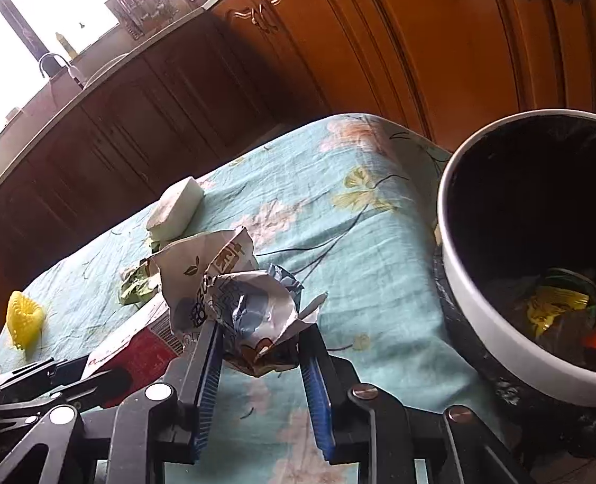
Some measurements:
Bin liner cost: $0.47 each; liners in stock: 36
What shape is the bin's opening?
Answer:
The bin's opening is round.
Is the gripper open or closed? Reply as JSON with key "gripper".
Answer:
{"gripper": "closed around an object"}
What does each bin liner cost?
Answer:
Each bin liner costs $0.47.
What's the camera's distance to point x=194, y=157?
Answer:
approximately 55.6 inches
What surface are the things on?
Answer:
A light blue floral cloth
